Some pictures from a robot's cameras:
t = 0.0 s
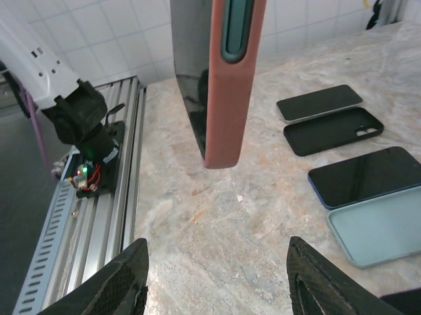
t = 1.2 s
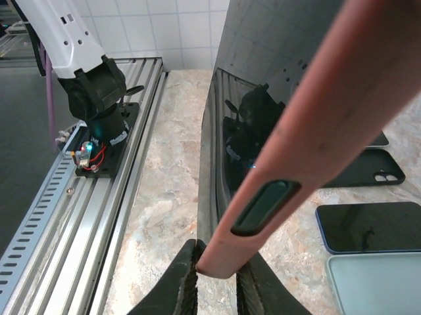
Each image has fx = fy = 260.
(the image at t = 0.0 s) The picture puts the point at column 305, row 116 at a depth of 18 inches.
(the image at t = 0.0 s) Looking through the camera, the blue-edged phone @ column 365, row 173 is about 14 inches away.
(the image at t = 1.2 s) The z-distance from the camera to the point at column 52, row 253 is 13 inches.
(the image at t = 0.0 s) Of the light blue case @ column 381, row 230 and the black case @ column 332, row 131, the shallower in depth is the light blue case.
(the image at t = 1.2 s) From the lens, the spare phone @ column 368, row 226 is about 13 inches away.
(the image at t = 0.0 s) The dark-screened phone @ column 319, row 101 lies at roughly 19 inches from the camera.
